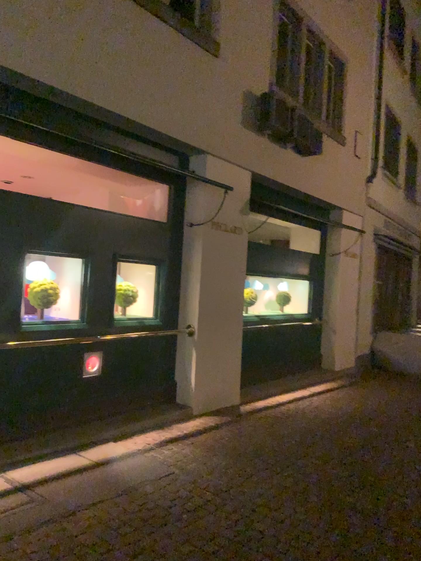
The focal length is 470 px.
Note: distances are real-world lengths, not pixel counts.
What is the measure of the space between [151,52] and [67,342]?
2998 mm

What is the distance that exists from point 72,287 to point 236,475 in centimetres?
238

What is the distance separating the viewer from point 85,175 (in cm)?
479

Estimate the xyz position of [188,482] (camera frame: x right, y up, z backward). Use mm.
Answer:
(-167, -1645, -3703)

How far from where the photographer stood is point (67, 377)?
4488mm

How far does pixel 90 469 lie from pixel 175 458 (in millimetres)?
782

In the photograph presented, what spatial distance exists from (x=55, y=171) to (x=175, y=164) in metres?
1.16

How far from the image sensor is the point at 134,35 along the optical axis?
4.55m

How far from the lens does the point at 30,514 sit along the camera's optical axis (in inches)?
116

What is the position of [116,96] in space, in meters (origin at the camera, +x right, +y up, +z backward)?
(-0.87, 1.66, -4.38)

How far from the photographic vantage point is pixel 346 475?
4133 millimetres

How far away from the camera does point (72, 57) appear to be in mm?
3979

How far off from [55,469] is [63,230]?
2070 mm

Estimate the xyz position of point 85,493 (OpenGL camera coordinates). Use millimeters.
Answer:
(-882, -1555, -3326)

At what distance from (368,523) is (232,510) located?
0.96 meters

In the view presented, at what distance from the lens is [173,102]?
4934 millimetres

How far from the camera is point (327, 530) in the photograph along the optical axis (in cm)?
315

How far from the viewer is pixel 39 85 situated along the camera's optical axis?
3.75 m
